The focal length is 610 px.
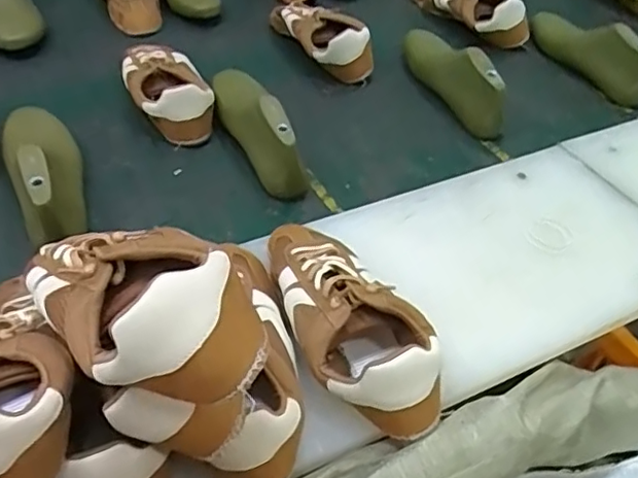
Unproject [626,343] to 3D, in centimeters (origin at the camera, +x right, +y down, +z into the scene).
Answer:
(33.7, 11.4, 67.3)

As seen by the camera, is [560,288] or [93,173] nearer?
[560,288]

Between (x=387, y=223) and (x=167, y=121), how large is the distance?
1.081ft

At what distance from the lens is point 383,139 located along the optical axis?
2.856ft

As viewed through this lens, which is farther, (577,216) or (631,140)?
(631,140)

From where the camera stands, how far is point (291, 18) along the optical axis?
0.992 meters

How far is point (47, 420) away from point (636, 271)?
57.0 cm

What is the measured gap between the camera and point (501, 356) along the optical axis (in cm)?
57.8

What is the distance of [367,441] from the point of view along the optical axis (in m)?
0.512

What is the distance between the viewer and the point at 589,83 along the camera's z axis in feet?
3.310

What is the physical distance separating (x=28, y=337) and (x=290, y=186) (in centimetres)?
39.3

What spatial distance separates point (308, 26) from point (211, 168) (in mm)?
331

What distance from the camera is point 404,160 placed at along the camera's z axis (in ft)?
2.784

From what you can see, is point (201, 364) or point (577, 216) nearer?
point (201, 364)

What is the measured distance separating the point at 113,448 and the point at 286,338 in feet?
0.583

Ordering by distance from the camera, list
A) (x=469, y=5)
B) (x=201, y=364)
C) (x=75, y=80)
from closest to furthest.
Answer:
(x=201, y=364)
(x=75, y=80)
(x=469, y=5)

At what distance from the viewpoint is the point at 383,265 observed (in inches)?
25.96

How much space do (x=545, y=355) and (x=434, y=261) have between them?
146 mm

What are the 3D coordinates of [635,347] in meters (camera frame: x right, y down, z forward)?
(0.347, 0.119, 0.673)

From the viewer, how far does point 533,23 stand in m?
1.089

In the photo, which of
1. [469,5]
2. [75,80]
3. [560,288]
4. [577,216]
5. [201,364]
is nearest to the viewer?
[201,364]

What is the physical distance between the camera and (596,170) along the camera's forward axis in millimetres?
790

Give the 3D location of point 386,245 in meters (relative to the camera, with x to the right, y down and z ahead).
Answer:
(0.074, 0.007, 0.675)
